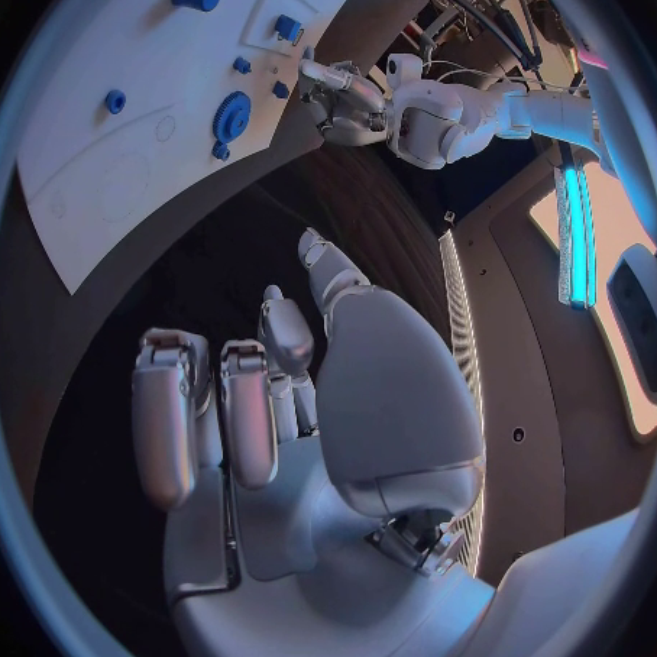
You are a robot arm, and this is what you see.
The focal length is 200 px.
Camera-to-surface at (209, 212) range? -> around 0.30 meters
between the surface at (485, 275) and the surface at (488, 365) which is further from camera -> the surface at (485, 275)
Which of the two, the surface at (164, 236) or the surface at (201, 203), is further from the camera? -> the surface at (201, 203)
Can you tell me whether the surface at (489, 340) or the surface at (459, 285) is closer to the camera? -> the surface at (489, 340)
